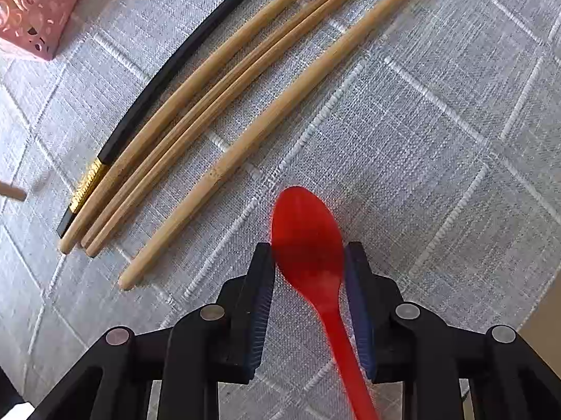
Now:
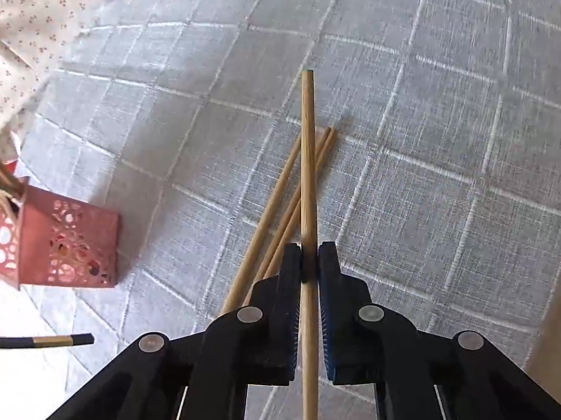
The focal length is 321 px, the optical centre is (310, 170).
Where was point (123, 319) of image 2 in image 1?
[44, 106]
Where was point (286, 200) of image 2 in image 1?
out of view
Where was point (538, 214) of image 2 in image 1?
out of view
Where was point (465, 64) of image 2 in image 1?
out of view
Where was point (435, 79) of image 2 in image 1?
out of view
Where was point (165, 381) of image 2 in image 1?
on the gripper
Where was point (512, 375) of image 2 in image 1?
on the gripper
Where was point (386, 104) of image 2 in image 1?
out of view
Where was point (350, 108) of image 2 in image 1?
out of view
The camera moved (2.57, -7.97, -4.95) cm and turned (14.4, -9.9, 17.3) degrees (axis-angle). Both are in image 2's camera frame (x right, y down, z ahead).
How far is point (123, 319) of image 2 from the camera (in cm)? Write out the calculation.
Same point in image 1: (44, 106)
Lens distortion: too large to triangulate
Estimated depth ≈ 21.1 cm
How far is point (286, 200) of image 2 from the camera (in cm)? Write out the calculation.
Same point in image 1: out of view, so can't triangulate
Estimated depth ≈ 19.9 cm
